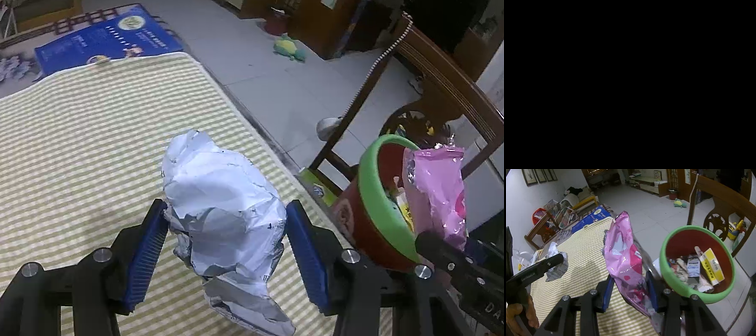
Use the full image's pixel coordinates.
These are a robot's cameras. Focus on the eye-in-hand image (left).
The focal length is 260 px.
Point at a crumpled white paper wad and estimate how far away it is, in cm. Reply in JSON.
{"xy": [227, 217], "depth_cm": 9.7}
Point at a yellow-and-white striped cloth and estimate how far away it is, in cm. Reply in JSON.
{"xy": [37, 174], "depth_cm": 25.0}
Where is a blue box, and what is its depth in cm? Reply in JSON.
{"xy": [109, 38], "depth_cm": 43.4}
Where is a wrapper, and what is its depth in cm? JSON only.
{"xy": [438, 191], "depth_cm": 13.0}
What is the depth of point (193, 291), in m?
0.220
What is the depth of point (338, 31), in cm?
203.5
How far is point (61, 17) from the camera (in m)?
1.463
